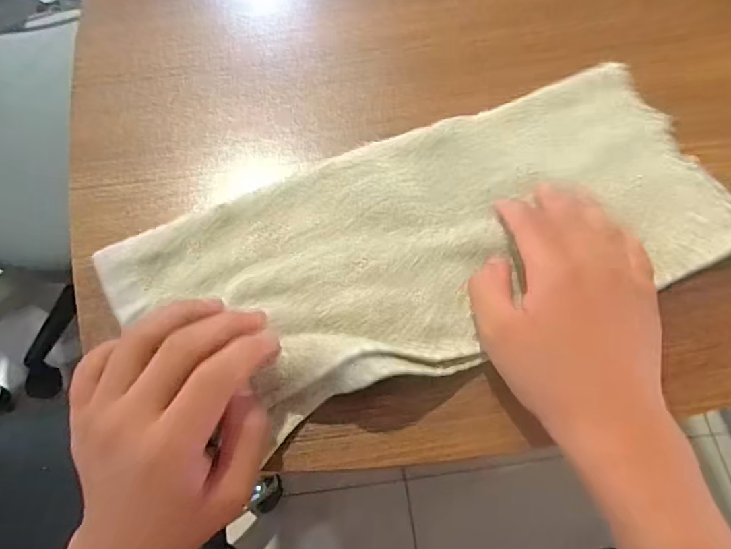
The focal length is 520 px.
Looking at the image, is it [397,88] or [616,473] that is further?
[397,88]

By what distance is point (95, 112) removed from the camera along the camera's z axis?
1.200ft

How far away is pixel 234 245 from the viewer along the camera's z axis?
1.051 feet

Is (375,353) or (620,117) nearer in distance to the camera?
(375,353)

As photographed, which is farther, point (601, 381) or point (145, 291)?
point (145, 291)

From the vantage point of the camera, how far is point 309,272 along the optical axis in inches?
12.30

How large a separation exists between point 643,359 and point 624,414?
0.033 metres

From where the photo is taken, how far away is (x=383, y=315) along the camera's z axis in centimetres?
30.1

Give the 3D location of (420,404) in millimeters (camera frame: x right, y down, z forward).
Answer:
(31, 72, 291)

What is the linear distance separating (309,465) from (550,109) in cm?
28.2

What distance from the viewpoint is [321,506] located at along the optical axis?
0.946 metres

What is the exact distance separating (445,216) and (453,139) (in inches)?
2.31

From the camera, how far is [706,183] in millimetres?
353

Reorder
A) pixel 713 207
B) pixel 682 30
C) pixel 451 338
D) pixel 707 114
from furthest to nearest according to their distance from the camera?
pixel 682 30, pixel 707 114, pixel 713 207, pixel 451 338

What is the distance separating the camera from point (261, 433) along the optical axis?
255mm

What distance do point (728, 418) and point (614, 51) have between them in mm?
906

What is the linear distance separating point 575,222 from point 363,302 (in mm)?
136

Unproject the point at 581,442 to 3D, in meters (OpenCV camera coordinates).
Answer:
(0.101, 0.079, 0.245)

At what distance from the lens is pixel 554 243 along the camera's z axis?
291mm

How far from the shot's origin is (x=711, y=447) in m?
0.987

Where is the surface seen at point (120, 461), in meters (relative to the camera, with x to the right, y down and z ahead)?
(-0.110, 0.084, 0.235)

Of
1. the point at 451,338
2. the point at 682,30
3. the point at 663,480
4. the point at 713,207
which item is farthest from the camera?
the point at 682,30

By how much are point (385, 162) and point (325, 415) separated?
0.164 metres
